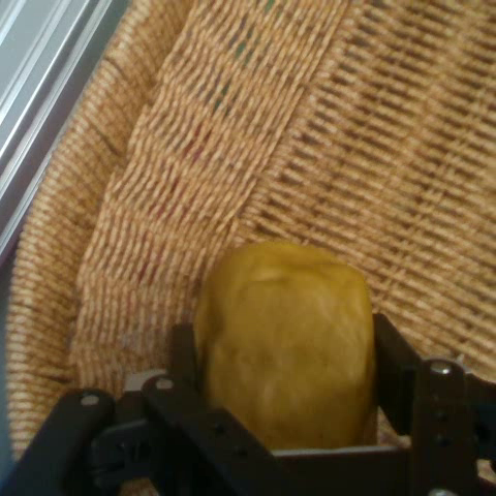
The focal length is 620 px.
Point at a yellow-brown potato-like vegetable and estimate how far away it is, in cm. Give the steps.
Position in the image: (286, 335)
Edges: (196, 347), (374, 343)
Span in pixels = sqrt((374 - 196)**2 + (347 - 343)**2) = 178 px
True span ~ 4.6 cm
Depth = focal length * true span / span in pixels = 620 * 4.6 / 178 = 16.0 cm
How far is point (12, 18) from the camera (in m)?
0.375
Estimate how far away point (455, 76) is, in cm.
22.4
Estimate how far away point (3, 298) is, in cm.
37.9
